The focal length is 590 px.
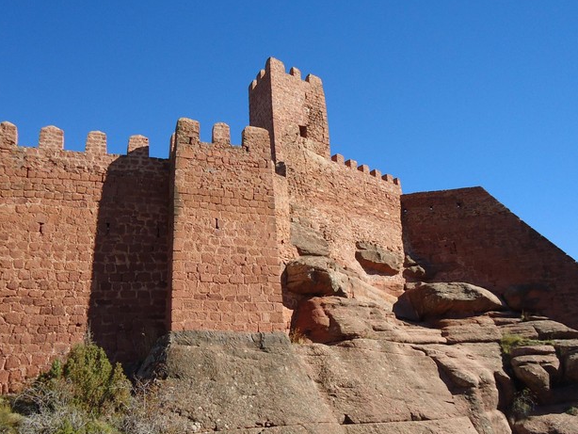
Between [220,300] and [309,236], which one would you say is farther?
[309,236]

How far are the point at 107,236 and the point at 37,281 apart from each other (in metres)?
1.65

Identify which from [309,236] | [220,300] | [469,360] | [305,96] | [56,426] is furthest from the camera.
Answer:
[305,96]

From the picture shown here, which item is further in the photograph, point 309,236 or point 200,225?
point 309,236

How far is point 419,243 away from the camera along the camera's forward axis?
19842 mm

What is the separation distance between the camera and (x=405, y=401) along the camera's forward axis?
37.8 feet

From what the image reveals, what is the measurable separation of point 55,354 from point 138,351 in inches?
61.3

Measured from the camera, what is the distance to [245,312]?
1130 centimetres

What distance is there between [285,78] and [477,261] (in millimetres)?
8687

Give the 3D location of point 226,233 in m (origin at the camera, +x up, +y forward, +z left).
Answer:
(-0.35, 11.87, 1.28)

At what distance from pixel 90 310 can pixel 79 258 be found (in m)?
1.10

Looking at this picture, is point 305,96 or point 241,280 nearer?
point 241,280

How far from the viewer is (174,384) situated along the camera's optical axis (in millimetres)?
9649

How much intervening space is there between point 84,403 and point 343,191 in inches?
429

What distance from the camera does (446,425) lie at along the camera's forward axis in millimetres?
11498

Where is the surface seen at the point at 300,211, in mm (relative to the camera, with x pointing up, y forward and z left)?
(157, 16482, -326)

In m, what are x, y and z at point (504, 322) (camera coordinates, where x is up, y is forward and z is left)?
(-2.73, 15.32, -5.56)

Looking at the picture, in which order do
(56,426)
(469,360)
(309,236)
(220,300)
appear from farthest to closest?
(309,236) → (469,360) → (220,300) → (56,426)

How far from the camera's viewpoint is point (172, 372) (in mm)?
9845

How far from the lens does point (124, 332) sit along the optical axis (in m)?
11.5

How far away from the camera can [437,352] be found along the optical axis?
525 inches

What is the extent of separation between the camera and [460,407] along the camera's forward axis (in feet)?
40.1

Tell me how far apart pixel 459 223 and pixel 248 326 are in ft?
35.6
